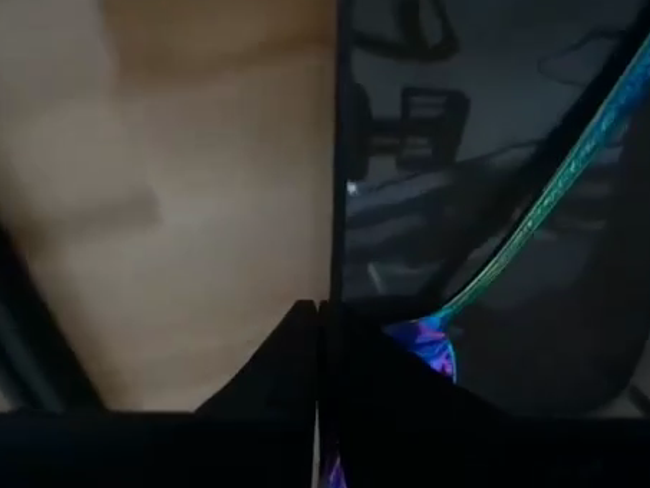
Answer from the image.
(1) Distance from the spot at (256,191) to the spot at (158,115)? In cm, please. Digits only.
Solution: 3.7
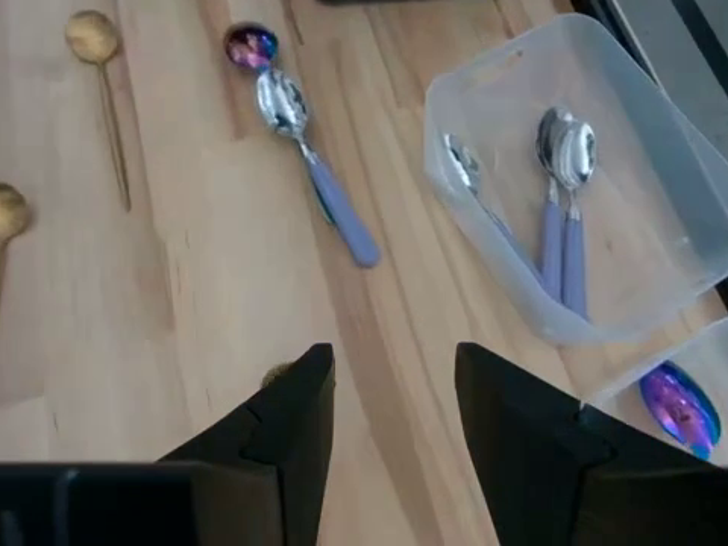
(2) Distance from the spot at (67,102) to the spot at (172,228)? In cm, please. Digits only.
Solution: 14.6
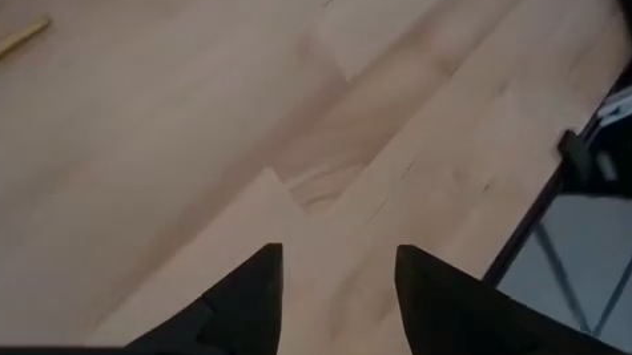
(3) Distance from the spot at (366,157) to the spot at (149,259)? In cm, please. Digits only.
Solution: 15.2
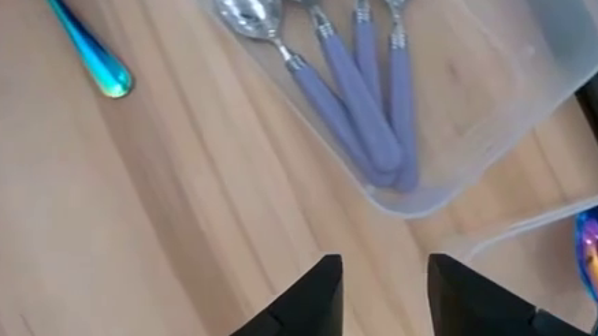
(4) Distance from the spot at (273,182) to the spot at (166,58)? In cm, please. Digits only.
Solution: 10.4
